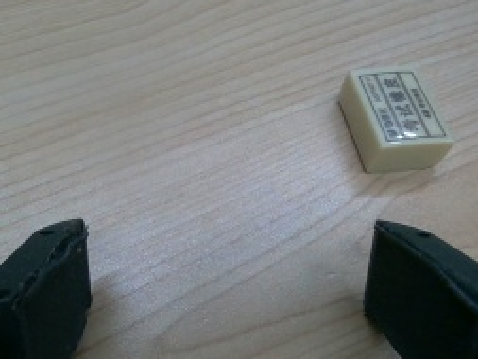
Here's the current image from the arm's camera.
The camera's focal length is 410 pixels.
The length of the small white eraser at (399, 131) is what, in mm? 34 mm
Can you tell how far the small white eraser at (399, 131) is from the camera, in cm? 11.7 cm
